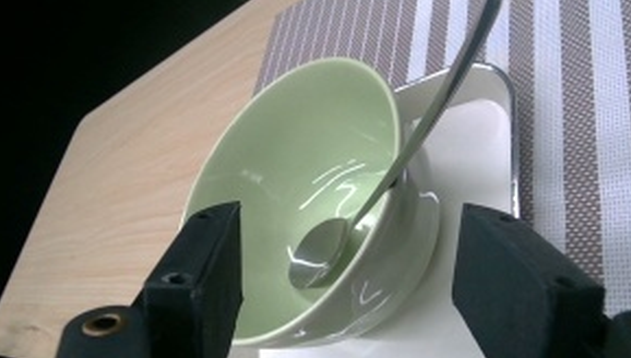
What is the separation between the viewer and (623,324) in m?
0.066

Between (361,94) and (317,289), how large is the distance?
3.58 inches

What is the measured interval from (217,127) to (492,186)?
0.268 metres

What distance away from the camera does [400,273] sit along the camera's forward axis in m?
0.163

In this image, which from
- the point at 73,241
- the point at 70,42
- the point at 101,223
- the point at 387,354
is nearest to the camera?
the point at 387,354

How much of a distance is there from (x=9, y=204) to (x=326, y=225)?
1245 mm

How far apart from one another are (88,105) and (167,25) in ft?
1.439

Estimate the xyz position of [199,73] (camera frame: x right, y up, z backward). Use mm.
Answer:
(-121, 110, -498)

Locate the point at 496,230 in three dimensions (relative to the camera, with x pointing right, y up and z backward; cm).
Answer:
(3.4, -1.0, -8.9)

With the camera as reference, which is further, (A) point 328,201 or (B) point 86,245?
(B) point 86,245

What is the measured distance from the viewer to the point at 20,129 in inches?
48.80

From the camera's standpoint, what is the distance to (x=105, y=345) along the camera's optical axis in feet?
0.201

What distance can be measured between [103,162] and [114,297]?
0.821 ft

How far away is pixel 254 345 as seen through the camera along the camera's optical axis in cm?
15.8

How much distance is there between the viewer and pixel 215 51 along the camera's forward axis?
49.2 centimetres

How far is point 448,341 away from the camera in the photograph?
179 millimetres

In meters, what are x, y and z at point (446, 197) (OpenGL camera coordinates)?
(0.058, -0.008, -0.211)

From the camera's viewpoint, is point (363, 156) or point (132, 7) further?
point (132, 7)

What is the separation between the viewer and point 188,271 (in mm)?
74

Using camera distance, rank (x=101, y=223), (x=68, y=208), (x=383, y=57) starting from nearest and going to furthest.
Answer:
(x=383, y=57) → (x=101, y=223) → (x=68, y=208)

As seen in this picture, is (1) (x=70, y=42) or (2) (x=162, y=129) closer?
(2) (x=162, y=129)

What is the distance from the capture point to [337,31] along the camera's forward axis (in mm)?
343

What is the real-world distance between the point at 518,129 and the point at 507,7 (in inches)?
3.45
